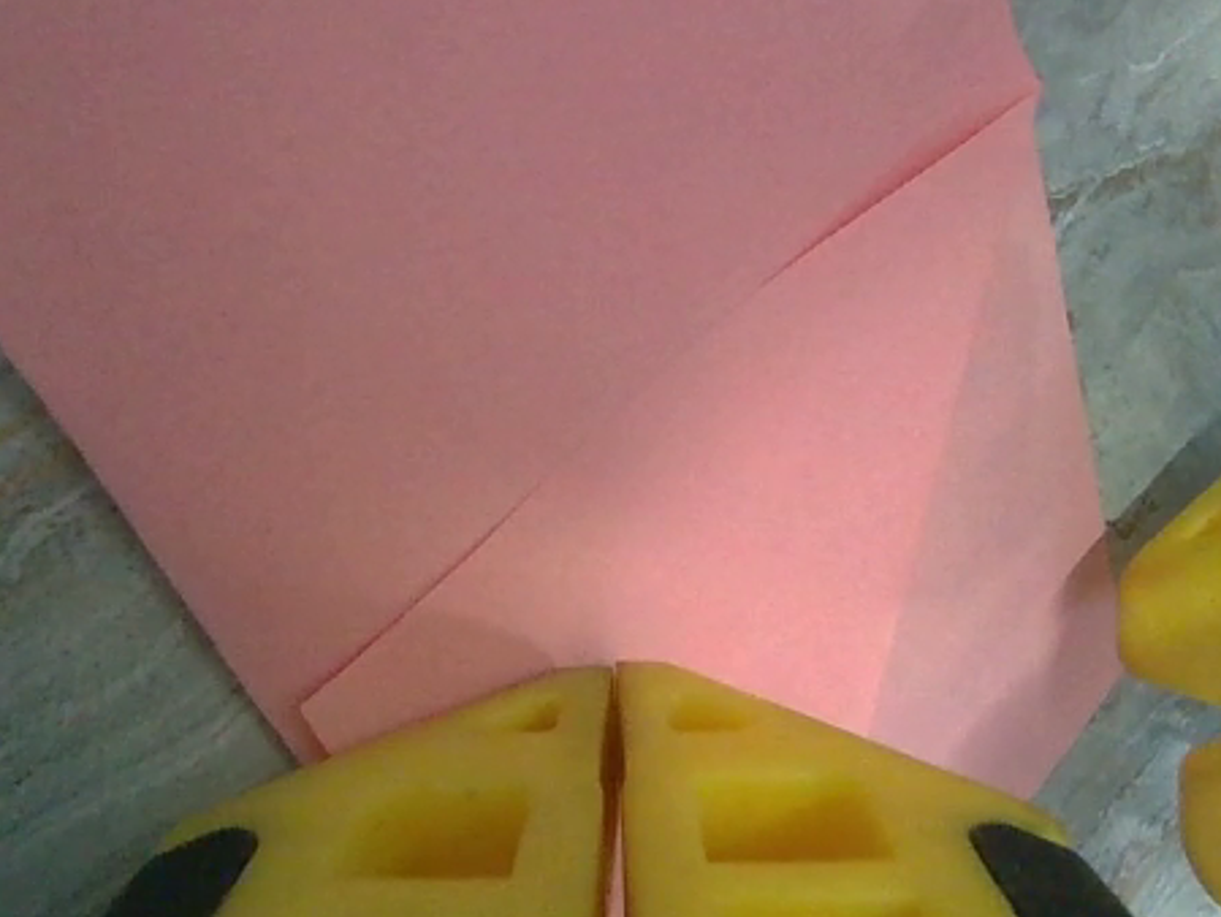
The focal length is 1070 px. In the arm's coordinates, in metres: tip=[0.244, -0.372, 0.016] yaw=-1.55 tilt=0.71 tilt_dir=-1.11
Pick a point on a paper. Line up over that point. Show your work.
Paper: pixel (356, 61)
Going straight down, the gripper lands at: (597, 716)
Offset right in the picture ≈ -0.021 m
Offset up in the picture ≈ 0.055 m
Picture right, in the arm's axes = (cos(yaw), sin(yaw)) = (cos(-1.55), sin(-1.55)) = (0.021, -1.000)
Picture up, in the arm's axes = (-sin(yaw), cos(yaw)) = (1.000, 0.021)
Move = offset right × picture right + offset up × picture up = -0.021 × (0.021, -1.000) + 0.055 × (1.000, 0.021) = (0.055, 0.022) m
Target = tip + move = (0.244, -0.372) + (0.055, 0.022) = (0.299, -0.350) m
Length of the move = √(0.055² + 0.022²) = 0.059 m
Lined up before the move (within 0.02 m)? 0.059 ≥ 0.02, so no
